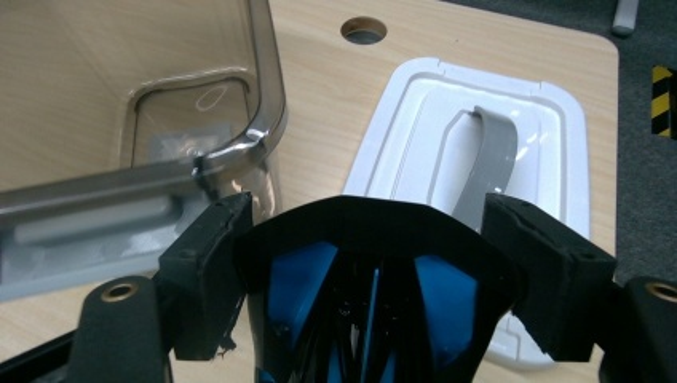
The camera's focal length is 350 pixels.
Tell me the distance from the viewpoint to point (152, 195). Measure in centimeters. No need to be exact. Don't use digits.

thirteen centimetres

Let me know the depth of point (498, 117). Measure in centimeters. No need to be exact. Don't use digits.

twenty-six centimetres

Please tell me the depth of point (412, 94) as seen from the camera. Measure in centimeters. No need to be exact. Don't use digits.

thirty-one centimetres

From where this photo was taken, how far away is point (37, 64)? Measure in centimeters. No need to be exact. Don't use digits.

thirty-five centimetres

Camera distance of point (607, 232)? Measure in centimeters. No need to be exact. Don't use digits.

twenty-five centimetres

